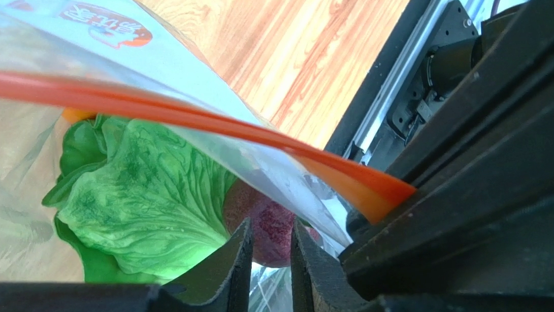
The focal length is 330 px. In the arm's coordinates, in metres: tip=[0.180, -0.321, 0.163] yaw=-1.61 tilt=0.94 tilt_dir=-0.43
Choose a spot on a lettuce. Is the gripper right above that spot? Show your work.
Lettuce: pixel (136, 196)
Going straight down, the gripper lands at: (189, 201)
Offset right in the image ≈ -0.046 m
Offset up in the image ≈ 0.007 m
Image right, in the arm's axes = (cos(yaw), sin(yaw)) = (cos(-1.61), sin(-1.61)) = (-0.039, -0.999)
Image up, in the arm's axes = (-sin(yaw), cos(yaw)) = (0.999, -0.039)
Move = offset right * image right + offset up * image up = -0.046 * (-0.039, -0.999) + 0.007 * (0.999, -0.039) = (0.009, 0.046) m
Target = tip + move = (0.180, -0.321) + (0.009, 0.046) = (0.189, -0.275) m
Length of the move = sqrt(0.009^2 + 0.046^2) = 0.047 m
Lined up (within 0.02 m)? 0.047 >= 0.02, so no
